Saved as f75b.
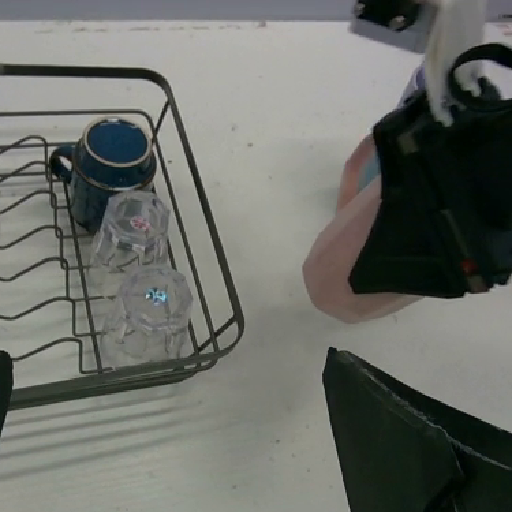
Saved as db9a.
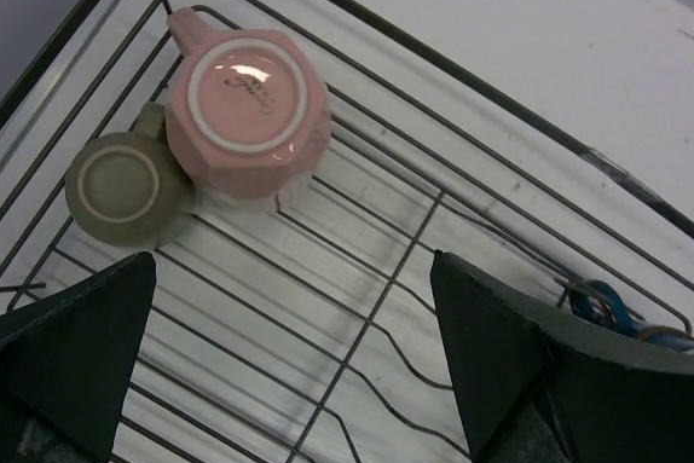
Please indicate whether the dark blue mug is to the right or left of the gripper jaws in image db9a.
Right.
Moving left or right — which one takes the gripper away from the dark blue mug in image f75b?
Right.
